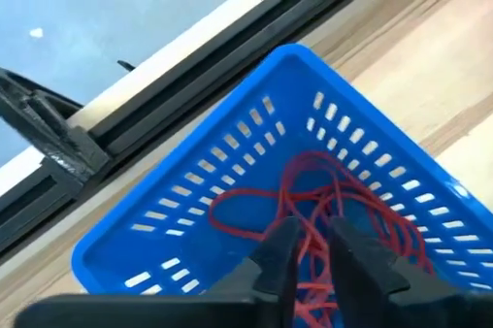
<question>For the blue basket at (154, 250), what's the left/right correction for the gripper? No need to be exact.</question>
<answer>Left by 7 centimeters</answer>
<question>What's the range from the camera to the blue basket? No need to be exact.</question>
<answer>Approx. 14 centimeters</answer>
